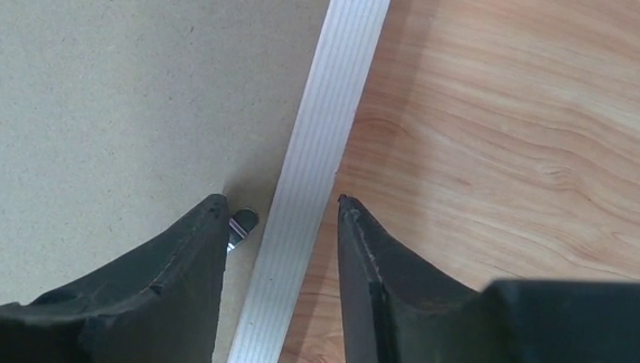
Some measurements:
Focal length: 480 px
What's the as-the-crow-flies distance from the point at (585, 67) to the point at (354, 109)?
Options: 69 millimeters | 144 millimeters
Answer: 69 millimeters
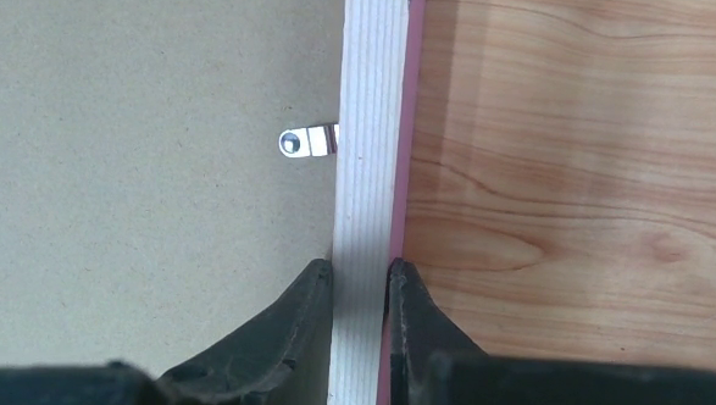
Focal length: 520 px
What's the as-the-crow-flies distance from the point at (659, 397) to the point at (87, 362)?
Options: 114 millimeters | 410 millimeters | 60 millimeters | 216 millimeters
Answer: 216 millimeters
